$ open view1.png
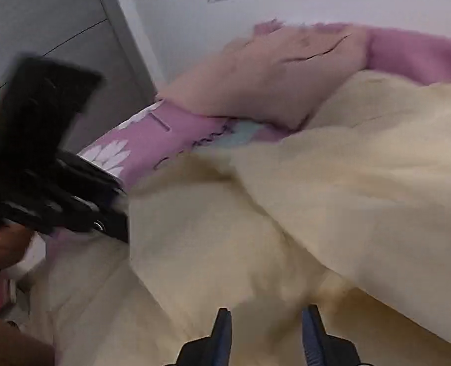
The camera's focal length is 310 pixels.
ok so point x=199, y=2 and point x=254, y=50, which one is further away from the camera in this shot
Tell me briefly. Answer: Point x=199, y=2 is deeper.
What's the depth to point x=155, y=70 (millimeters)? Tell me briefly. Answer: Looks like 1322 millimetres.
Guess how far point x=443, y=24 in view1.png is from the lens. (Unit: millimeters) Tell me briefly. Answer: Roughly 273 millimetres from the viewpoint.
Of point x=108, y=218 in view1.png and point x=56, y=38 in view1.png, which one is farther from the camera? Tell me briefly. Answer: I'd go with point x=56, y=38 in view1.png.
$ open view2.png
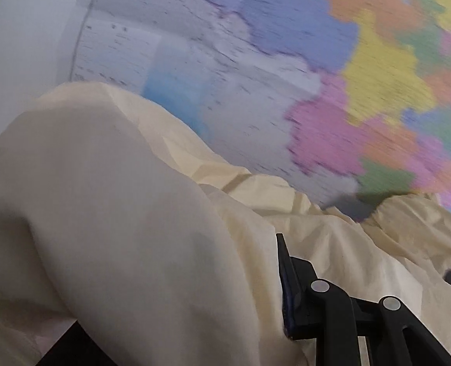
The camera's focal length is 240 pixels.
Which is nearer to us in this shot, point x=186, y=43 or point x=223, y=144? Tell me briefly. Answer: Looks like point x=186, y=43.
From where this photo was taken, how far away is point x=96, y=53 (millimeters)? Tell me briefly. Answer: Roughly 279 millimetres.
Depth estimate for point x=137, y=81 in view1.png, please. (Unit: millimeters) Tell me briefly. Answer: Approximately 1448 millimetres.
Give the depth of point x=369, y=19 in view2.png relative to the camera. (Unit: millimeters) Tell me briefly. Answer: Point x=369, y=19 in view2.png sits about 178 millimetres away.
